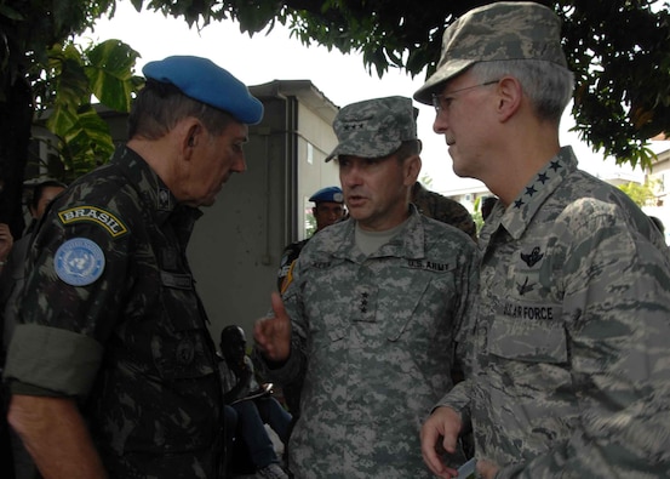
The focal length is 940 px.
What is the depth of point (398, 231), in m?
1.88
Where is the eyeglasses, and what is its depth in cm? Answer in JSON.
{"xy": [448, 97], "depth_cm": 134.6}
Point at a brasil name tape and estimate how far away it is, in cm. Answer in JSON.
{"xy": [95, 218], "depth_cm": 128.9}
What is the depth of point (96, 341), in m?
1.26
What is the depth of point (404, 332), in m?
1.74
